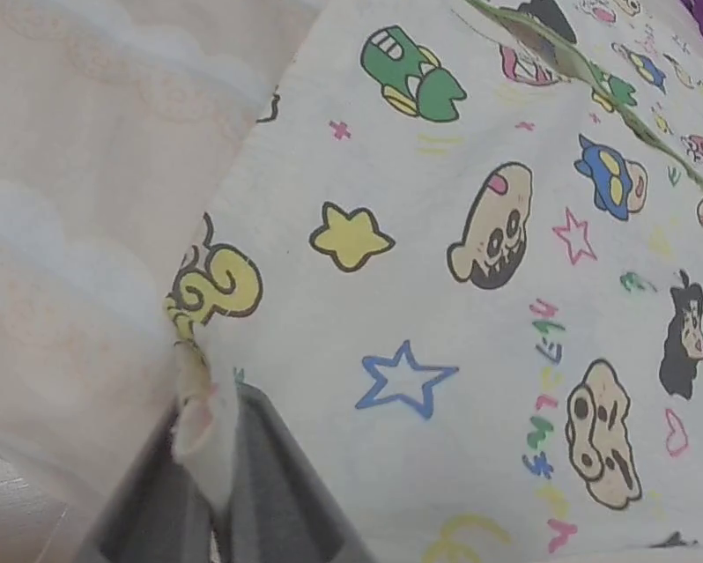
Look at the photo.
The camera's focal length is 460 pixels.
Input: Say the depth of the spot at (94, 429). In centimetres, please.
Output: About 11.0 centimetres from the camera.
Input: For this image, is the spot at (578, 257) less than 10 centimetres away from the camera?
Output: Nope
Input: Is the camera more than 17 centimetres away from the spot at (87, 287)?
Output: Nope
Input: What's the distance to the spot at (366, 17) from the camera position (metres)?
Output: It's 0.177 metres away.
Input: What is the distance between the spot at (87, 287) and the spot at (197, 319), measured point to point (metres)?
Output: My estimate is 0.029 metres.
